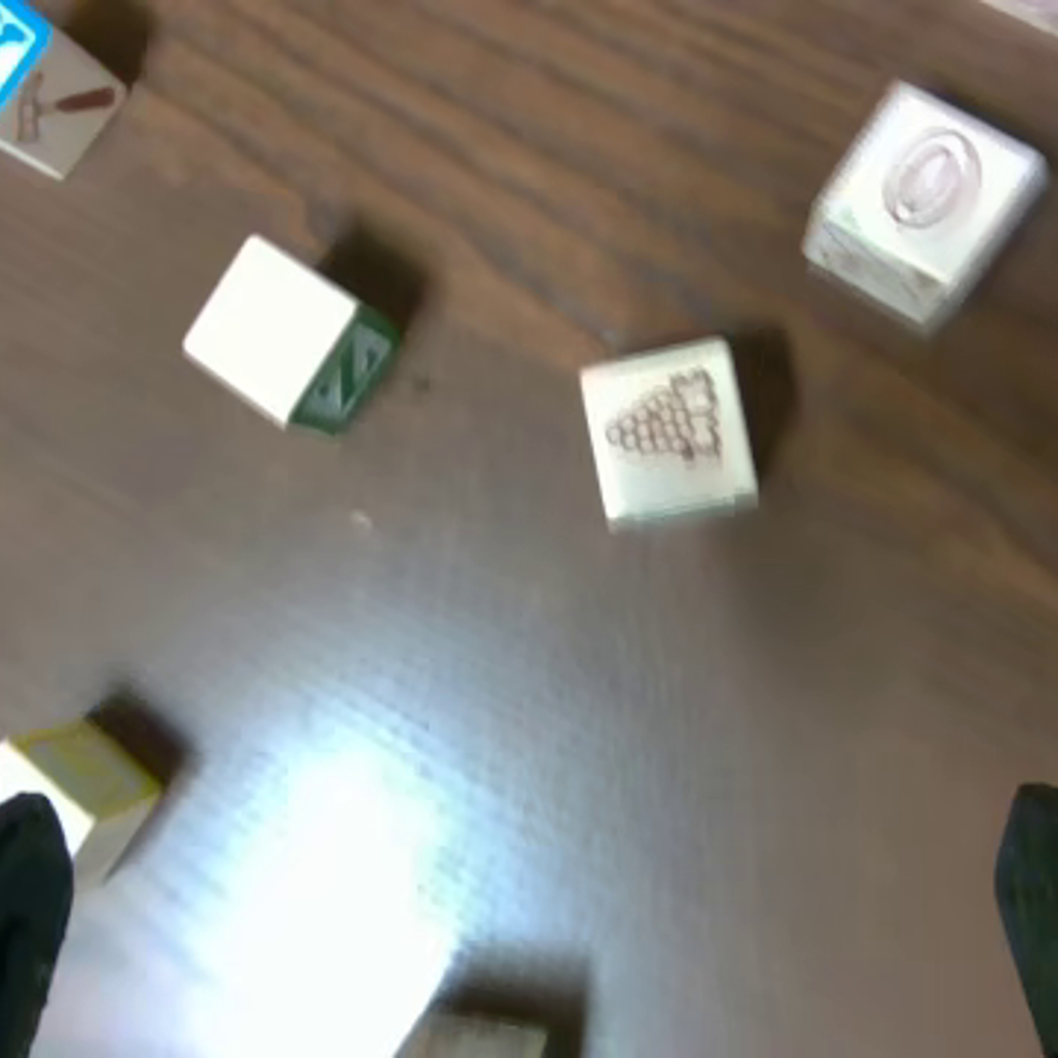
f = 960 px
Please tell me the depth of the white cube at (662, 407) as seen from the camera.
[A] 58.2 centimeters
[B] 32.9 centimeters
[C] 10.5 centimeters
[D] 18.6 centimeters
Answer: [D]
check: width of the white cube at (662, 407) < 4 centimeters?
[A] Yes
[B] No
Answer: [A]
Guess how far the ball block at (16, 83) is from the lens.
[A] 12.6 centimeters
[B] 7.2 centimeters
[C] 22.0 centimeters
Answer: [C]
